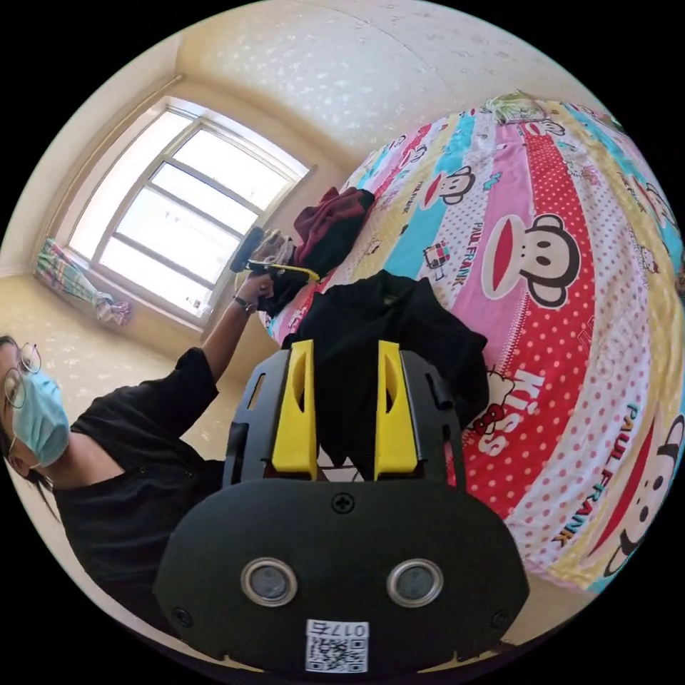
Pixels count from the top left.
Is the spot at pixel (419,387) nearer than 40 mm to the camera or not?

no

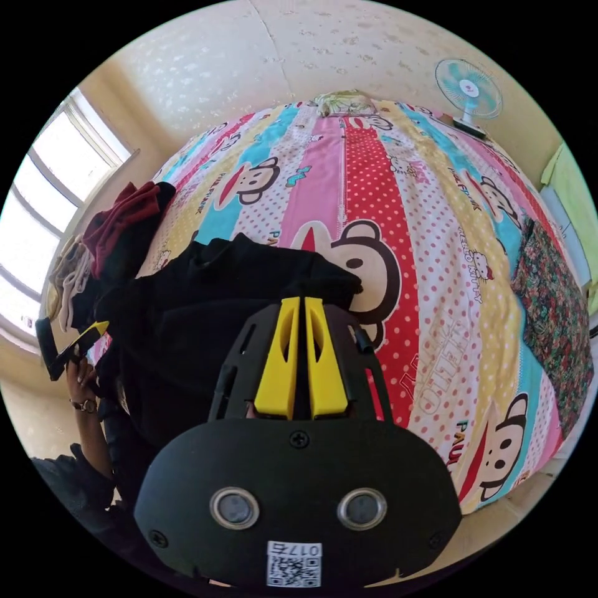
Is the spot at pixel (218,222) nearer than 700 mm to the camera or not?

yes

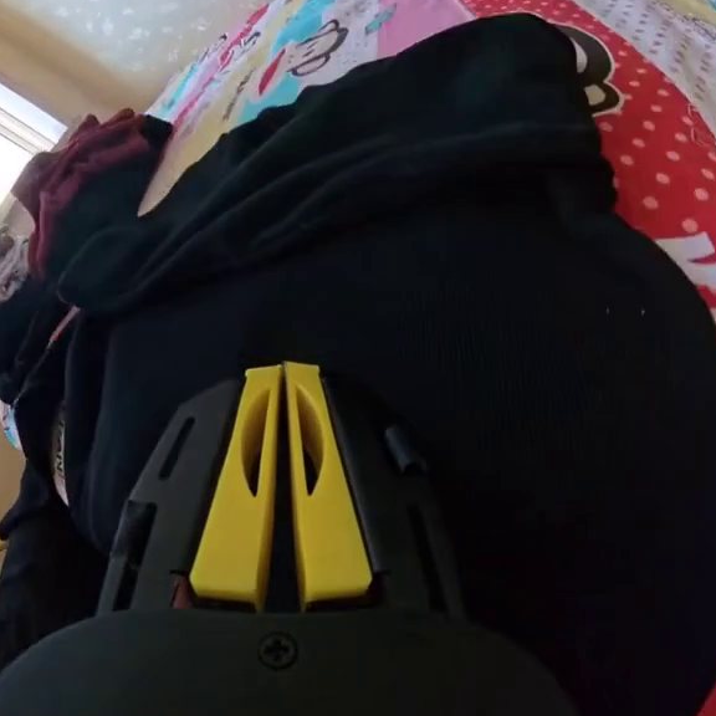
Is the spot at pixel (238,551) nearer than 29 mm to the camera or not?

no

